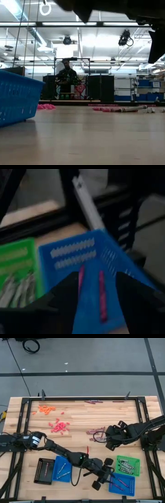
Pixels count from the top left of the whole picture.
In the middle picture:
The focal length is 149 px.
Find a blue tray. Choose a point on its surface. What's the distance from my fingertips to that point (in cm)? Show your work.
Where the fingertips would meet: at (100, 278), depth: about 11.0 cm
Blue tray: at (72, 254), depth: about 25.6 cm
Forward = object depth - fingertip depth = 25.6 - 11.0 = 14.6 cm
Right of the fingertips: about -3.5 cm
Down from the fingertips: about -1.7 cm
Total distance = sqrt(forward^2 + right^2 + down^2) = sqrt(14.6^2 + (-3.5)^2 + (-1.7)^2) = 15.1 cm
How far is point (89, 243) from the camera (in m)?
0.26
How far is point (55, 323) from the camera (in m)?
0.05
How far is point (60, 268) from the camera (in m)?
0.26
